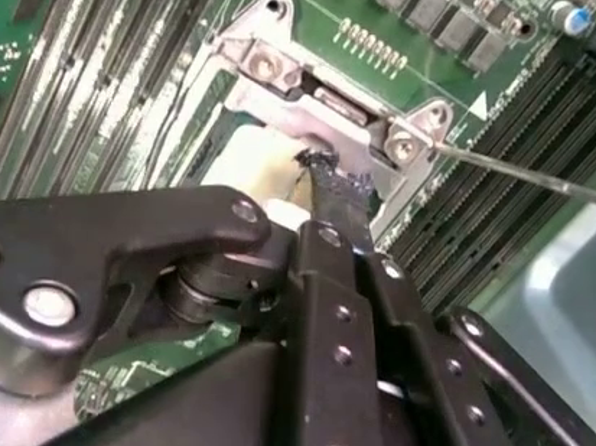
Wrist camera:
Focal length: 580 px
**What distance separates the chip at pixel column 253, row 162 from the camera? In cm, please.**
16.5 centimetres.

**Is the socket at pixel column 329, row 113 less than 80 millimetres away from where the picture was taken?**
No.

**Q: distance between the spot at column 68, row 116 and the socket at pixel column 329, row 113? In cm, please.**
7.3 centimetres.

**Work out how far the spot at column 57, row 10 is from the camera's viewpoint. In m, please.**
0.143 metres.

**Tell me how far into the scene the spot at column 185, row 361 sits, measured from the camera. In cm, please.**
21.0 centimetres.

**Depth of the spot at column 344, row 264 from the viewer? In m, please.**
0.114 metres.

